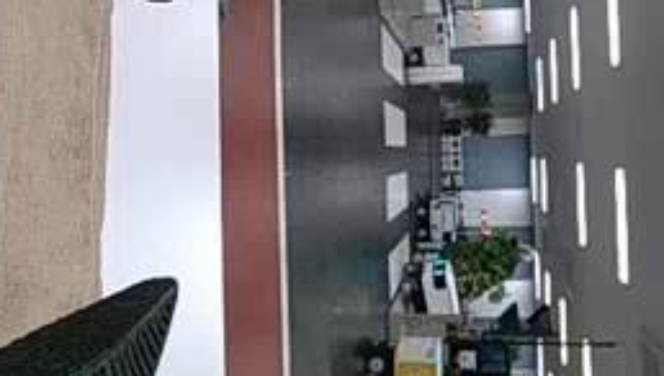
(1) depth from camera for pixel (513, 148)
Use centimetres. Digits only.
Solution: 1039.2
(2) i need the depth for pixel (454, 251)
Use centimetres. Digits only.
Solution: 929.2
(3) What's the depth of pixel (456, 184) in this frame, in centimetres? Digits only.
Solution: 1072.4
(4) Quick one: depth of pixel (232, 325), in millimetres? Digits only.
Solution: 2767
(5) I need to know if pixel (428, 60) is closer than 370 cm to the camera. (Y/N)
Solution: N.
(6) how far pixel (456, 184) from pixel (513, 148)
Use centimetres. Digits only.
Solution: 129.2
